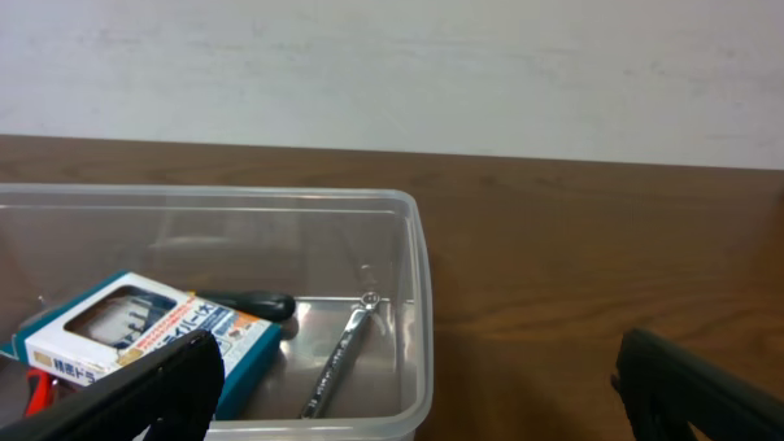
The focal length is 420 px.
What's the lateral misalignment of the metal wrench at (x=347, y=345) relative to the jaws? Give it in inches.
Left 1.9 in.

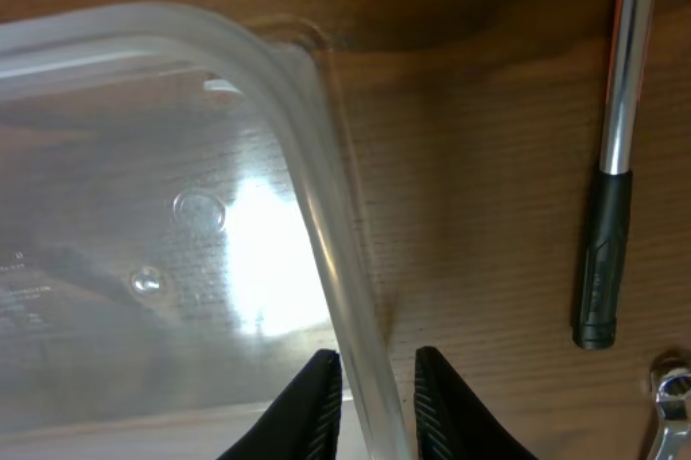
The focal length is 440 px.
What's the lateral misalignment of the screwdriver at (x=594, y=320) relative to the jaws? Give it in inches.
Right 3.6 in.

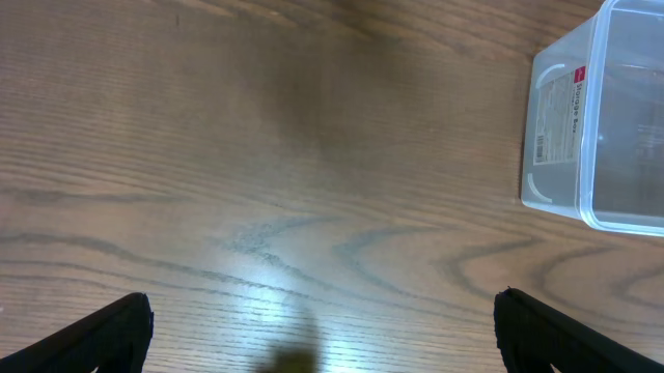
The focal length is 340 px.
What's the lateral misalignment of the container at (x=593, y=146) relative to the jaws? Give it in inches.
Right 7.7 in.

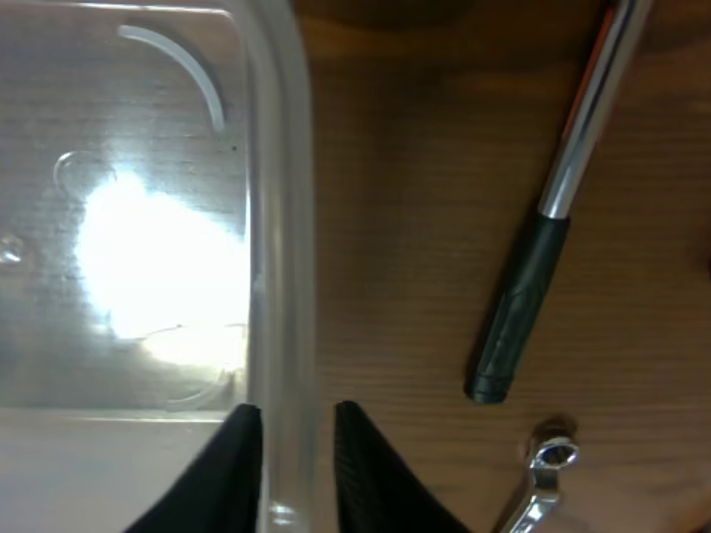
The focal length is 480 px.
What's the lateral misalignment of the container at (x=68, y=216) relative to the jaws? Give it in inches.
Left 3.0 in.

